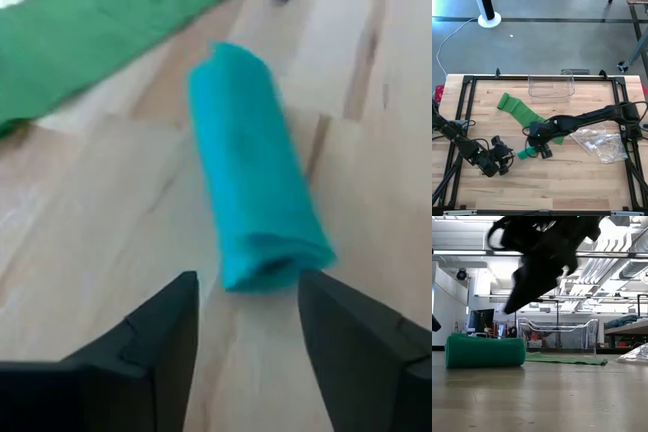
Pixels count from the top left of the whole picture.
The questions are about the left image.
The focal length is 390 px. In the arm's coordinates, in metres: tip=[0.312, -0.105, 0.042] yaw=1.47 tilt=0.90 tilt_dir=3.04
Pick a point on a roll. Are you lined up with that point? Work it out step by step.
Roll: pixel (260, 257)
Where the gripper would land if it went straight down: (234, 335)
Gap right in the picture ≈ 0.008 m
Gap up in the picture ≈ 0.019 m
Picture right, in the arm's axes = (cos(yaw), sin(yaw)) = (cos(1.47), sin(1.47)) = (0.101, 0.995)
Picture up, in the arm's axes = (-sin(yaw), cos(yaw)) = (-0.995, 0.101)
Move = gap right · picture right + gap up · picture up = 0.008 · (0.101, 0.995) + 0.019 · (-0.995, 0.101) = (-0.018, 0.010) m
Goal = tip + move = (0.312, -0.105) + (-0.018, 0.010) = (0.294, -0.095) m
Length of the move = √((-0.018)² + 0.010²) = 0.021 m
Lined up (within 0.02 m)? 0.021 ≥ 0.02, so no
